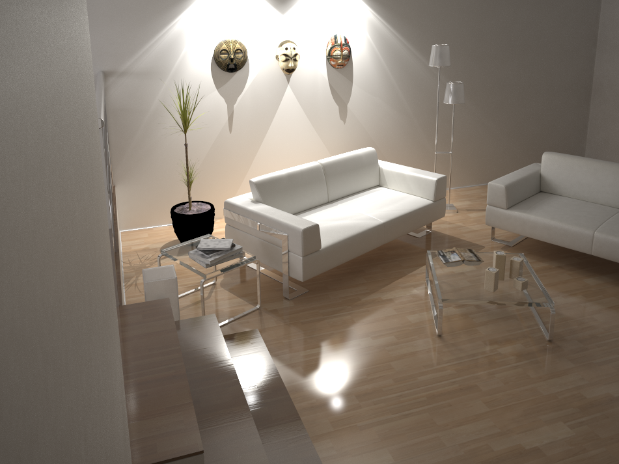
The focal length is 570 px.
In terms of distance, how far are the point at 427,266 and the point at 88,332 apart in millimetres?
3927

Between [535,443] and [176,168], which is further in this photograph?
[176,168]

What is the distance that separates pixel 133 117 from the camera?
505cm

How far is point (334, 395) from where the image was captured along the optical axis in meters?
3.23

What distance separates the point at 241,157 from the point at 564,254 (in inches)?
119

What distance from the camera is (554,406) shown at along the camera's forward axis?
3128 millimetres

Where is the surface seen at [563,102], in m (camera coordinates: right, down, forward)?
(3.01, -1.52, 6.58)

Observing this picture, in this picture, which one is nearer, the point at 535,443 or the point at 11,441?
the point at 11,441

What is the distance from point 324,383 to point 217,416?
0.84 meters

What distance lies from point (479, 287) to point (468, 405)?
88 cm

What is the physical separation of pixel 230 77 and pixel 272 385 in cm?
312

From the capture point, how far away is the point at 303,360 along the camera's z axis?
351 cm

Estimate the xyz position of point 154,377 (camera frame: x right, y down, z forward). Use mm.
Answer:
(-679, 630, 2629)

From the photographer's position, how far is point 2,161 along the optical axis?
247 mm

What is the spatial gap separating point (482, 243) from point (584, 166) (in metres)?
1.08

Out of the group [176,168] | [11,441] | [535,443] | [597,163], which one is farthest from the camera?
[176,168]

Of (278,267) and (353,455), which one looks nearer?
(353,455)

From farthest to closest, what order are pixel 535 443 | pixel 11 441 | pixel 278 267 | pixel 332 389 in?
pixel 278 267, pixel 332 389, pixel 535 443, pixel 11 441

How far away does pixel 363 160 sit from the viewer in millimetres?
5159

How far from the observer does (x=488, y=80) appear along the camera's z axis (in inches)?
242

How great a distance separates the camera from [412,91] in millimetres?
5875

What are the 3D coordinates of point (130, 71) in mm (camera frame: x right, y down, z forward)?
(-1584, -1411, 4892)

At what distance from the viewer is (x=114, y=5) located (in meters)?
4.65
